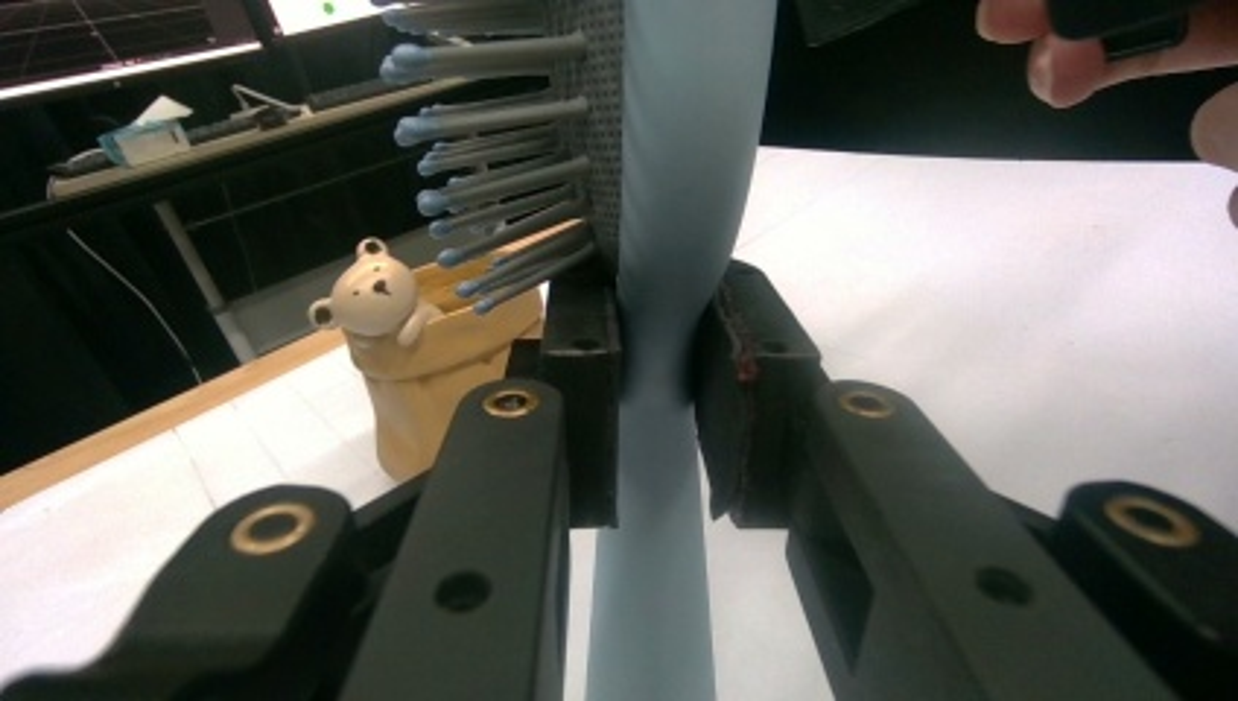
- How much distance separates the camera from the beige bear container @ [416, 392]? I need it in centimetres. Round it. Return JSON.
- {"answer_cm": 23}
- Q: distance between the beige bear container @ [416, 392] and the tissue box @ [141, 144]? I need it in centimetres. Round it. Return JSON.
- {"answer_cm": 114}
